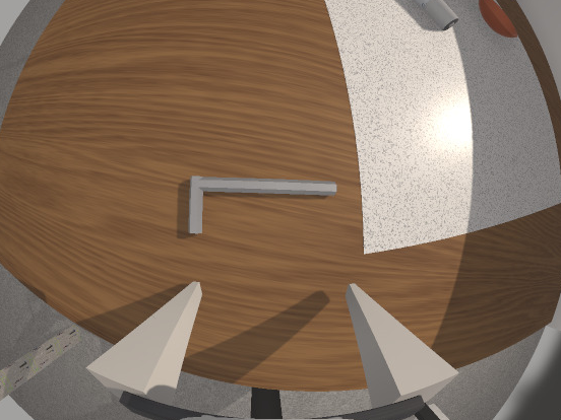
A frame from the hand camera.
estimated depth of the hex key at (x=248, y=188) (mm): 119
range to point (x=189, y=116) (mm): 123
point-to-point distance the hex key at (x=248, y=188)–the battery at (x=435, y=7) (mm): 252
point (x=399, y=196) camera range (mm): 134
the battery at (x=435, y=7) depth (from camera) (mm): 119
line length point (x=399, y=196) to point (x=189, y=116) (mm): 143
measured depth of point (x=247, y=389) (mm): 1023
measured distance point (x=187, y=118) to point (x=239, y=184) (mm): 55
